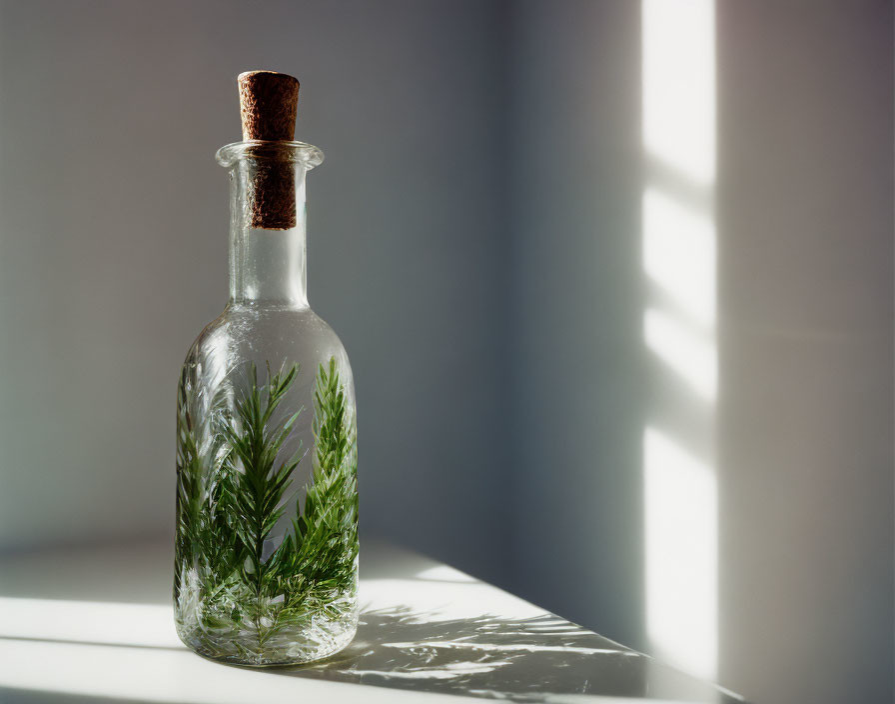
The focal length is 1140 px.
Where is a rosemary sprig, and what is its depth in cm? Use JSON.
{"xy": [257, 504], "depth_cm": 42.9}
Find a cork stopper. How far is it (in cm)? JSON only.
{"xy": [271, 125], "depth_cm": 43.9}
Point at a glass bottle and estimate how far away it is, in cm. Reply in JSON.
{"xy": [266, 441], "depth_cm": 43.2}
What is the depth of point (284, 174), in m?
0.444
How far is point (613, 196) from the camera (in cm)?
62.3
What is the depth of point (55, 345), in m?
0.639
